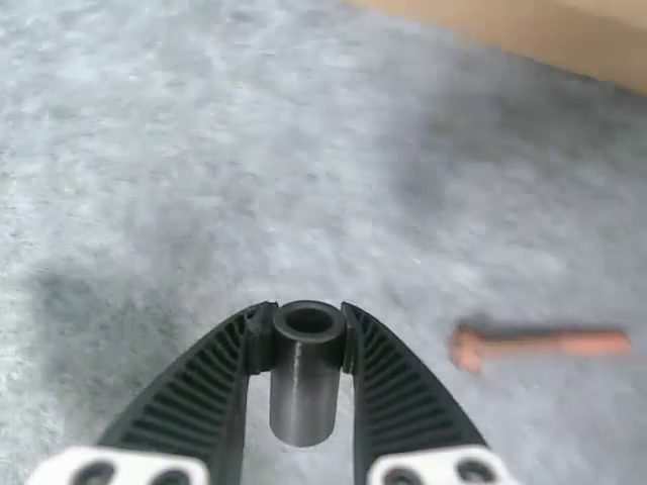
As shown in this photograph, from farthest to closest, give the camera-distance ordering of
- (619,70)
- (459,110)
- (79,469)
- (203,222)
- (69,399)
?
1. (69,399)
2. (203,222)
3. (459,110)
4. (619,70)
5. (79,469)

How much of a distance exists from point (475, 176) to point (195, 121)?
11.9cm

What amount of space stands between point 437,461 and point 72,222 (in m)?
0.198

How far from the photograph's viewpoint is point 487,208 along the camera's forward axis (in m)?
0.192

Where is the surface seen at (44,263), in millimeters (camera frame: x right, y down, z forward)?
(-132, 13, 224)

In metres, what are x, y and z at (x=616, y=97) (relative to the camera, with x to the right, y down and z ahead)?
(0.114, -0.053, 0.176)

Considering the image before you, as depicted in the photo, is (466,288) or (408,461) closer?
(408,461)

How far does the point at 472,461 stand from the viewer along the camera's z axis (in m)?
0.077

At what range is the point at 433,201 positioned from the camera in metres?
0.193

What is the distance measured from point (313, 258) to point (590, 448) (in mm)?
158

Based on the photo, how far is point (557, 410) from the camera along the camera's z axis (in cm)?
21.2

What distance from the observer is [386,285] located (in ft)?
0.672

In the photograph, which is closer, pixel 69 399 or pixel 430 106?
pixel 430 106

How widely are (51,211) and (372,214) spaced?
0.148 metres

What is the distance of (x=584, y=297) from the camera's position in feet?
0.647

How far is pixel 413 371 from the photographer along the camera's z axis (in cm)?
10.2

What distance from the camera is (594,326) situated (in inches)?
7.86

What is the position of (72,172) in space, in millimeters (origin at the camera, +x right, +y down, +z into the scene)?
(-110, -29, 207)

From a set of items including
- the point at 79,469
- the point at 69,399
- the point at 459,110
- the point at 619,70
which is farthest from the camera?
the point at 69,399

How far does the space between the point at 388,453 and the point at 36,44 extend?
0.208 m

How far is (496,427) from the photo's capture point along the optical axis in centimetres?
21.8

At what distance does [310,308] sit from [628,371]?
6.43 inches

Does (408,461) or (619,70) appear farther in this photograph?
(619,70)
